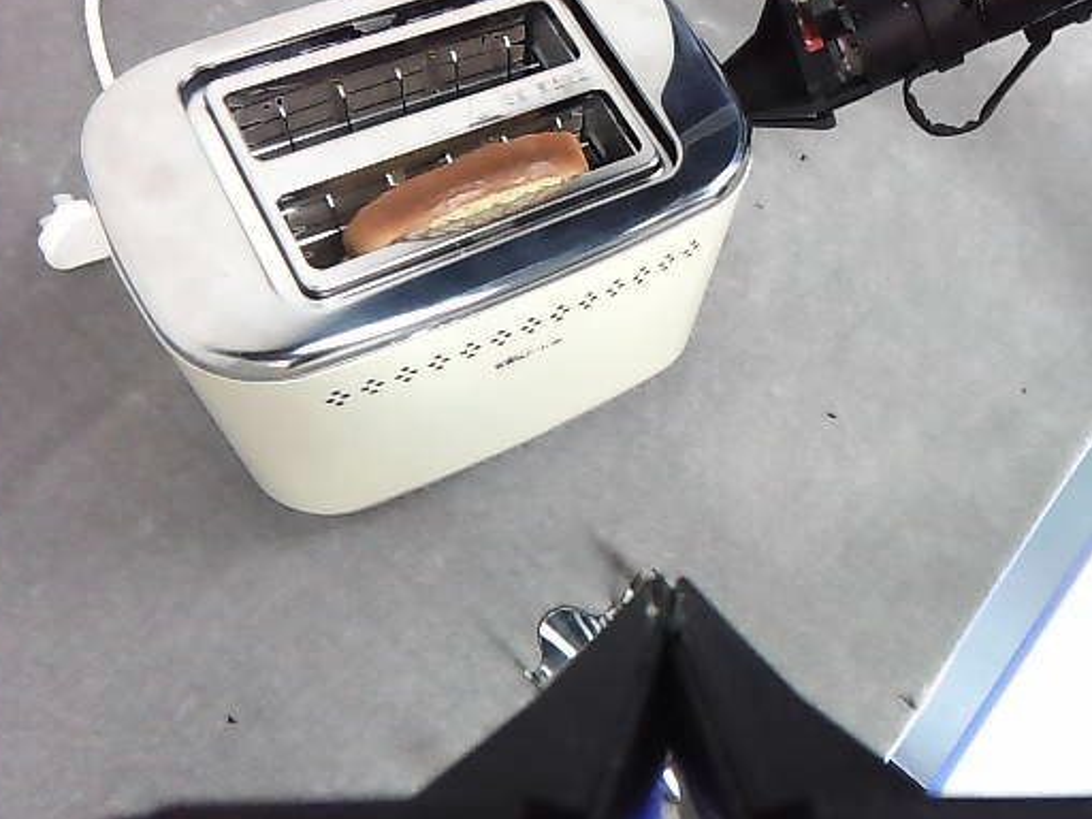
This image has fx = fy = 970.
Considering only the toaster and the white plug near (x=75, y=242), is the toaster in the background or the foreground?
The foreground.
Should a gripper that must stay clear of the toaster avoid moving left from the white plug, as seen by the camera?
No.
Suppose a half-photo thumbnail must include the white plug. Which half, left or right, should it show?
Left.
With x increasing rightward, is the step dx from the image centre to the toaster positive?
No.
